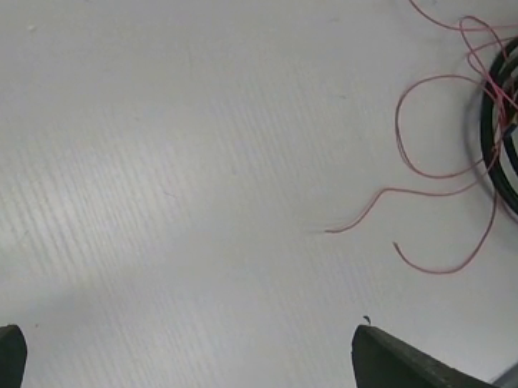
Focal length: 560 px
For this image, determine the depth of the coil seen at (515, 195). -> 38.4 cm
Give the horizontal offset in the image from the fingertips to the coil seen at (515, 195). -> right by 22.5 cm
